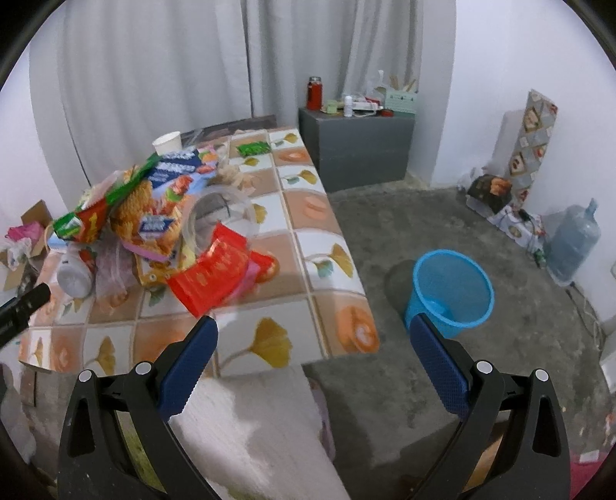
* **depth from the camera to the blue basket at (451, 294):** 26.4 in.
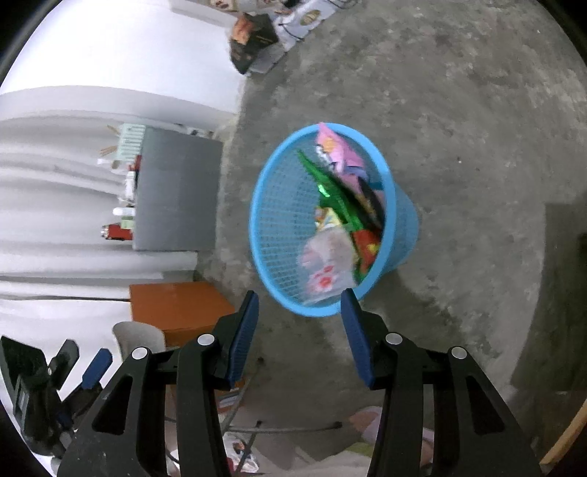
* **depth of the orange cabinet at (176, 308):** 28.7 in.
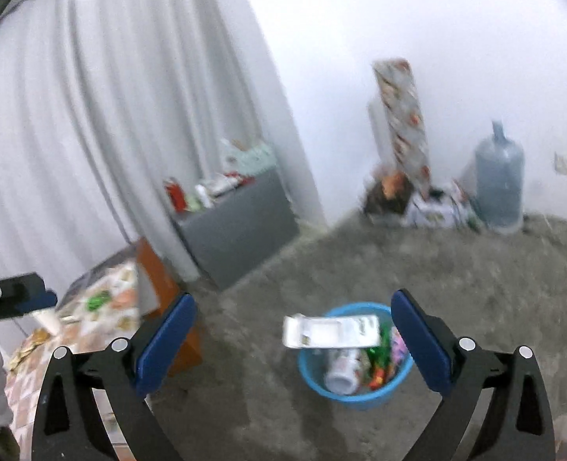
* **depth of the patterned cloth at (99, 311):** 17.1 in.
